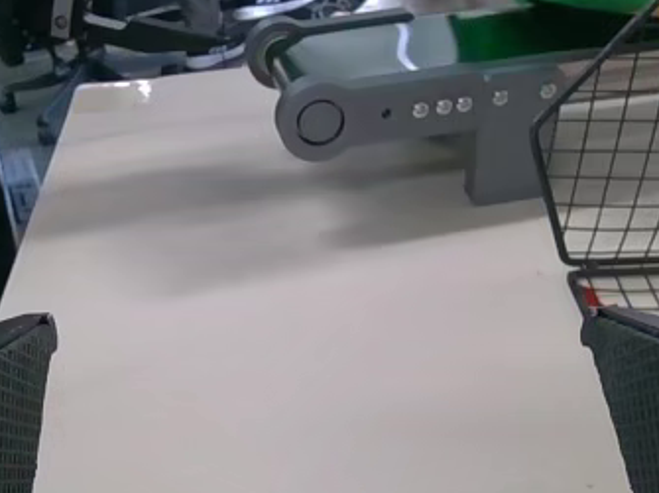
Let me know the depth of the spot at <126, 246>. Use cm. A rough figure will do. 39 centimeters
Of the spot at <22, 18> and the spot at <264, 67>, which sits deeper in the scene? the spot at <264, 67>
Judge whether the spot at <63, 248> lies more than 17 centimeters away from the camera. yes
